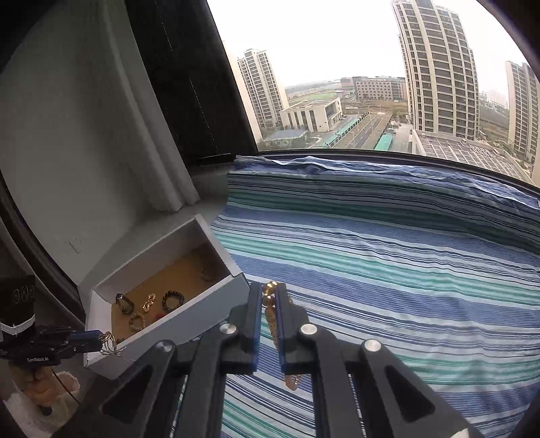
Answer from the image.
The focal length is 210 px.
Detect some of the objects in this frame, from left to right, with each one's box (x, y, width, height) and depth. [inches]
1. white cardboard box: [84, 214, 165, 165], 15.4 in
2. white curtain: [98, 0, 101, 212], 30.7 in
3. black wristwatch: [115, 293, 20, 22], 20.3 in

